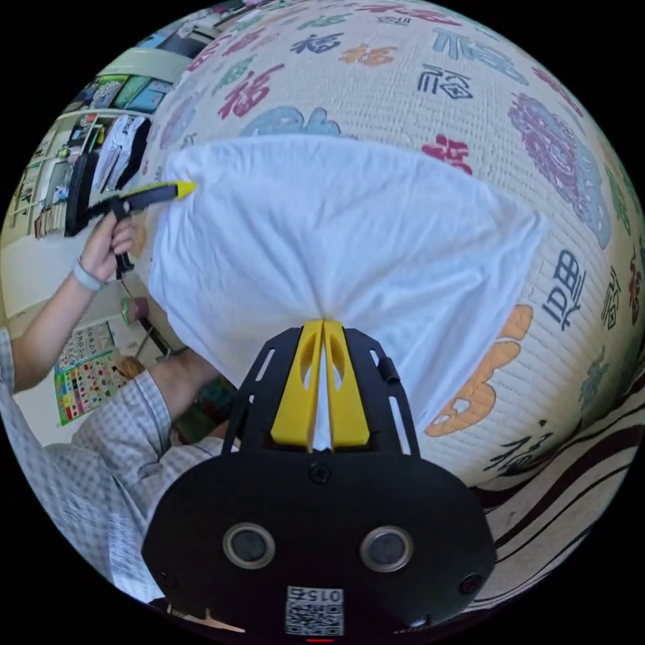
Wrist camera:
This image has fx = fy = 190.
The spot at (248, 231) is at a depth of 6.8 in.
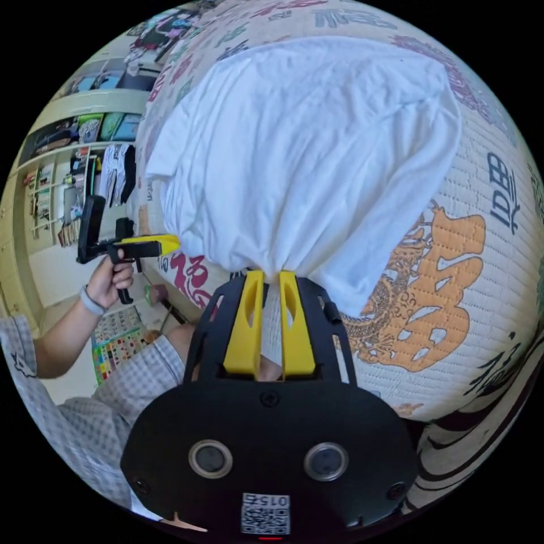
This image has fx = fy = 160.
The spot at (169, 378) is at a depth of 11.5 in.
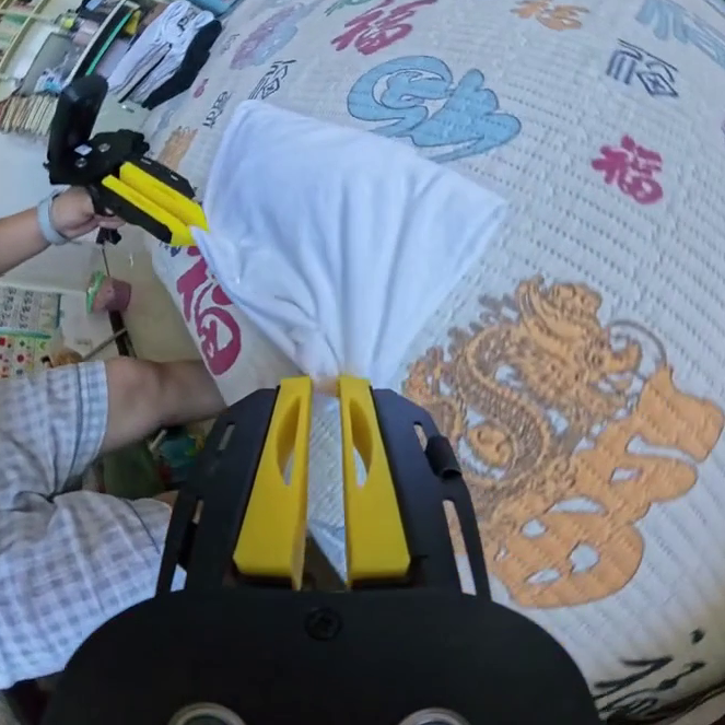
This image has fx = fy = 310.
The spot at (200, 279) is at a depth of 11.4 in.
